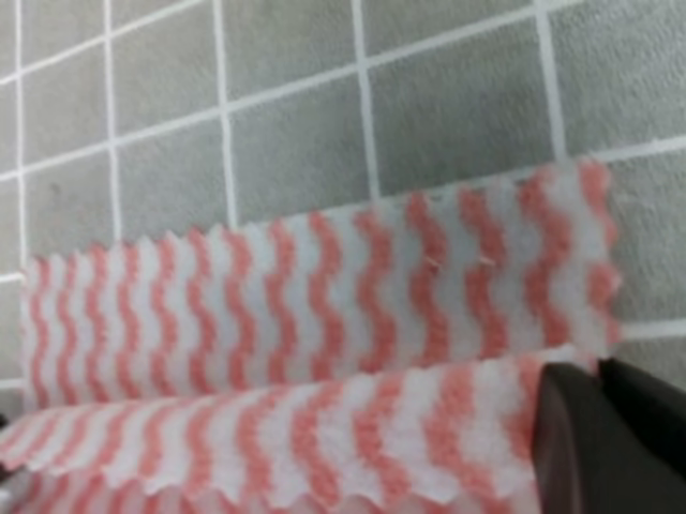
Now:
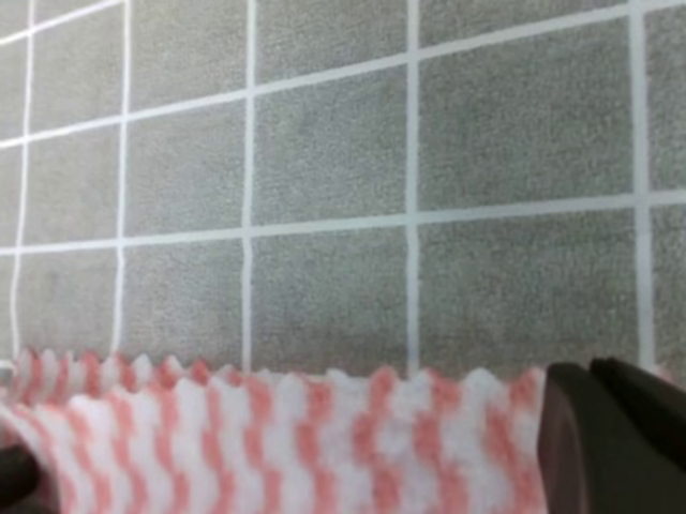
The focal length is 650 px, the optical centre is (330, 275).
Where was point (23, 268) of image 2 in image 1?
[26, 186]
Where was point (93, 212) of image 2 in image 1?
[86, 123]
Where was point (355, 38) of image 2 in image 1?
out of view
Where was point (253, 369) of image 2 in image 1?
[239, 225]
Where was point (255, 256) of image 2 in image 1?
[233, 128]
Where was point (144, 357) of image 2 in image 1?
[144, 237]
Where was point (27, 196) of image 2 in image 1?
[24, 123]
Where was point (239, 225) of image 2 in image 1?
[217, 104]
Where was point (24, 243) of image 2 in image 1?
[24, 164]
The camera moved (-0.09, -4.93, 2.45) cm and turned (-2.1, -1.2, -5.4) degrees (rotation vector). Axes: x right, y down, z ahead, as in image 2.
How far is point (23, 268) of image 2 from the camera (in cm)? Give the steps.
Same point in image 1: (26, 186)
Lens distortion: small
Without the rotation = (26, 186) rotated by (2.1, 1.2, 5.4) degrees = (51, 135)
Parallax in y = 135 - 268 = -133 px
Pixels from centre = 135 - 275 = -140 px
Depth = (focal length * move down - pixels from centre * move ahead) / parallax = (650 * (-4.93) - (-140) * 2.45) / (-133) = (-3204.5 - (-343)) / (-133) = -2861.5 / (-133) = 21.5 cm
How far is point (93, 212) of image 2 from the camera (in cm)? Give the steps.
Same point in image 1: (86, 123)
Lens distortion: small
Without the rotation = (86, 123) rotated by (2.1, 1.2, 5.4) degrees = (116, 77)
Parallax in y = 77 - 212 = -135 px
Pixels from centre = 77 - 275 = -198 px
Depth = (focal length * move down - pixels from centre * move ahead) / parallax = (650 * (-4.93) - (-198) * 2.45) / (-135) = (-3204.5 - (-485.1)) / (-135) = -2719.4 / (-135) = 20.1 cm
